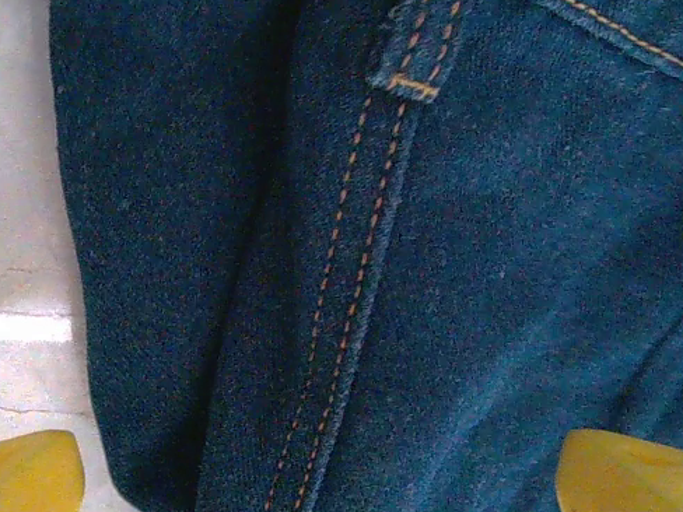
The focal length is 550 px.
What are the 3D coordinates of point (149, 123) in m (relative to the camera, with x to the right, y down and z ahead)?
(-0.034, -0.024, 0.097)

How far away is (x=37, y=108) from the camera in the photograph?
0.09 meters

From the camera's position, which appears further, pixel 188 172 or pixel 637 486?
pixel 188 172

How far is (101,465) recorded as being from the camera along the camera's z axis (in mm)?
135

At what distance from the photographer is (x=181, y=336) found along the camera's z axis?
115 mm

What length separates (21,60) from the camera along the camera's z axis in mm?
89

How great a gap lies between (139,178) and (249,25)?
0.03 m

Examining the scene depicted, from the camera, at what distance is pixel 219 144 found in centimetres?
10.5

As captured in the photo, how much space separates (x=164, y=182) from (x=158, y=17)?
0.095ft

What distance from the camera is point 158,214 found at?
0.10 metres

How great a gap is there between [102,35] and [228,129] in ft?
0.09

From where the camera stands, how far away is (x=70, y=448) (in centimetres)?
8.8

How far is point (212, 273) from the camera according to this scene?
0.11 meters

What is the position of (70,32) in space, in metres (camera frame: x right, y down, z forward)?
(-0.045, -0.037, 0.087)

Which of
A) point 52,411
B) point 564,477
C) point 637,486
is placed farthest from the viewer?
point 52,411

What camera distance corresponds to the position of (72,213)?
0.10 m

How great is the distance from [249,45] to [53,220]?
0.165 feet

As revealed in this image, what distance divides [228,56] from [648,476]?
9.3 cm

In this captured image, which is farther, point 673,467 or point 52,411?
point 52,411

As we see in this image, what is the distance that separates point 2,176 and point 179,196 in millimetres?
31

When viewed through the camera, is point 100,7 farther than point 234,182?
No

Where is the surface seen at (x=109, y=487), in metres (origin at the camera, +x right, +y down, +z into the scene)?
(-0.060, 0.060, 0.140)

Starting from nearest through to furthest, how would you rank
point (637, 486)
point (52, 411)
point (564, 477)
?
point (637, 486) → point (564, 477) → point (52, 411)
